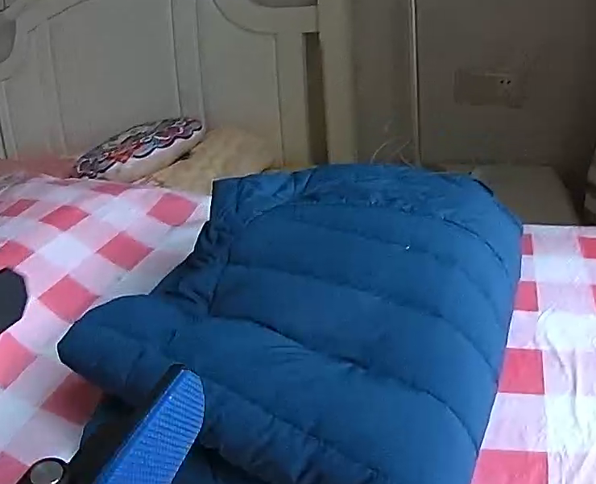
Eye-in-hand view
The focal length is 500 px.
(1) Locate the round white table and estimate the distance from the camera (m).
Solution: can't see any round white table
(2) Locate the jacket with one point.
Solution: (341, 312)
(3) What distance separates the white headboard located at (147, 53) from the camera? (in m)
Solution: 1.39m
